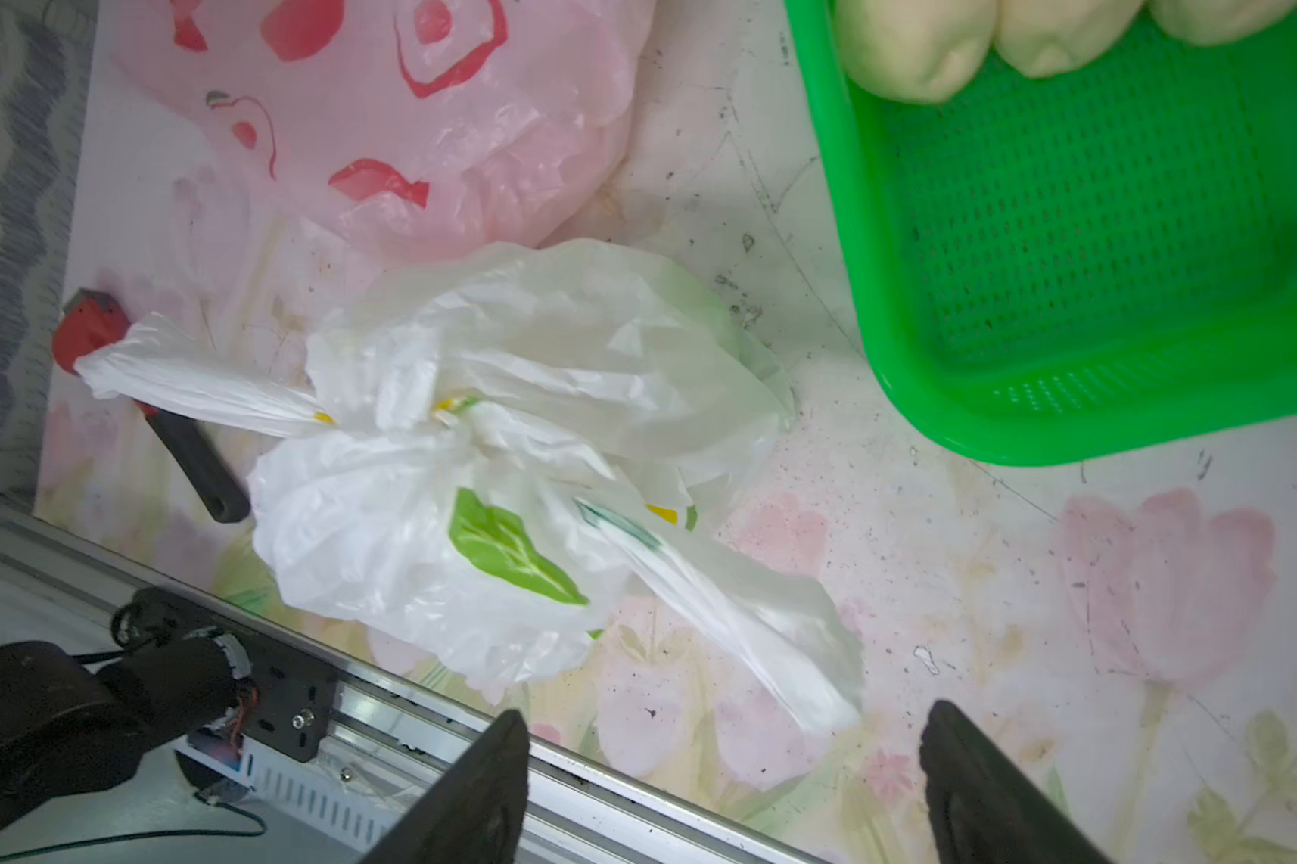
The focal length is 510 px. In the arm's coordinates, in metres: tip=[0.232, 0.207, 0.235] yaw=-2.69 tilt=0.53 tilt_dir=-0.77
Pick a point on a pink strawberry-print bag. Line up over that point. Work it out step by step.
Pink strawberry-print bag: at (431, 124)
Where the gripper would land: (791, 543)
Offset right in the image ≈ -0.181 m
Offset up in the image ≈ 0.208 m
Image right, in the arm's axes = (cos(yaw), sin(yaw)) = (cos(-2.69), sin(-2.69)) = (-0.900, -0.436)
Image up, in the arm's axes = (-sin(yaw), cos(yaw)) = (0.436, -0.900)
Move = offset right * image right + offset up * image up = -0.181 * (-0.900, -0.436) + 0.208 * (0.436, -0.900) = (0.254, -0.108) m
Target = tip + move = (0.232, 0.207) + (0.254, -0.108) = (0.486, 0.099) m
Length of the move = sqrt(0.254^2 + (-0.108)^2) = 0.276 m
Already lined up (within 0.02 m)? 0.276 >= 0.02, so no
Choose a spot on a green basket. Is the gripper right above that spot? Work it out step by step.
Green basket: at (1147, 247)
Where the gripper would land: (791, 543)
Offset right in the image ≈ 0.188 m
Offset up in the image ≈ 0.156 m
Image right, in the arm's axes = (cos(yaw), sin(yaw)) = (cos(-2.69), sin(-2.69)) = (-0.900, -0.436)
Image up, in the arm's axes = (-sin(yaw), cos(yaw)) = (0.436, -0.900)
Move = offset right * image right + offset up * image up = 0.188 * (-0.900, -0.436) + 0.156 * (0.436, -0.900) = (-0.101, -0.222) m
Target = tip + move = (0.232, 0.207) + (-0.101, -0.222) = (0.131, -0.015) m
Length of the move = sqrt((-0.101)^2 + (-0.222)^2) = 0.244 m
Lined up (within 0.02 m)? 0.244 >= 0.02, so no
